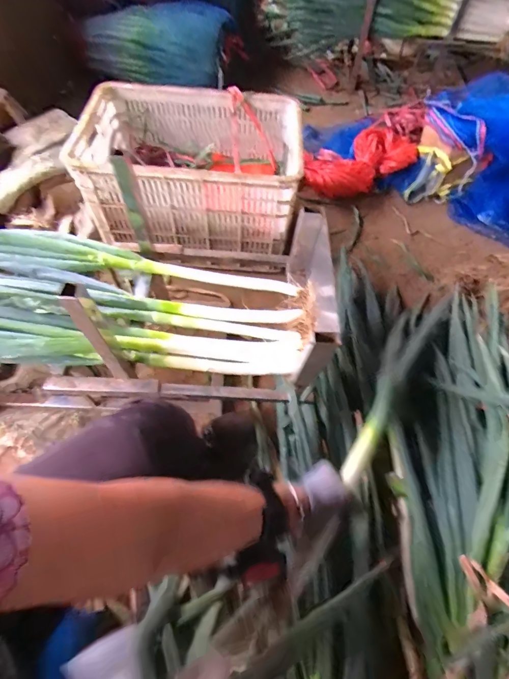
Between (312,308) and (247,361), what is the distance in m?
0.161

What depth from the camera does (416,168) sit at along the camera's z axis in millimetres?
1148

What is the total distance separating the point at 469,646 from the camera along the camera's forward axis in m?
0.471

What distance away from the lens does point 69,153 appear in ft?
2.650

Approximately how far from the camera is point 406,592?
0.566m

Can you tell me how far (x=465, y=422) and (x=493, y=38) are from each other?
153.6 centimetres

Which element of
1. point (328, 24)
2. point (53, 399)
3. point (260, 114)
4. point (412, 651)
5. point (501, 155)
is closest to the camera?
point (412, 651)

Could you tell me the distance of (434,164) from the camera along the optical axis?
43.13 inches

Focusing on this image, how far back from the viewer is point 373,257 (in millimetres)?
1057

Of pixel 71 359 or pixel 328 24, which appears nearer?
pixel 71 359

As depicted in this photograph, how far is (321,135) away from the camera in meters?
1.348

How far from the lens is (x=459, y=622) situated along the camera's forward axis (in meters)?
0.506

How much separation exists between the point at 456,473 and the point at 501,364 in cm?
21.1

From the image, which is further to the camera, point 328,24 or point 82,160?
point 328,24

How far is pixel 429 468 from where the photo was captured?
0.639m

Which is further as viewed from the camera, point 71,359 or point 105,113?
point 105,113

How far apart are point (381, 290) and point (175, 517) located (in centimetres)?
90.0

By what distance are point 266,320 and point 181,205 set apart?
1.196 ft

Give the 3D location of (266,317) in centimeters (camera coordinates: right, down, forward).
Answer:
(2.4, -4.4, 70.1)

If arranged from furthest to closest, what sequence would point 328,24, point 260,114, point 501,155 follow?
point 328,24 → point 501,155 → point 260,114

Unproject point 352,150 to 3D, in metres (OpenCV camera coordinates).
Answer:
(0.336, -0.649, 1.217)

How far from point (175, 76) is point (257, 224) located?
3.612 ft

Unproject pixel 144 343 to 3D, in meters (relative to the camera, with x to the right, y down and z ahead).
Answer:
(-0.194, 0.007, 0.626)
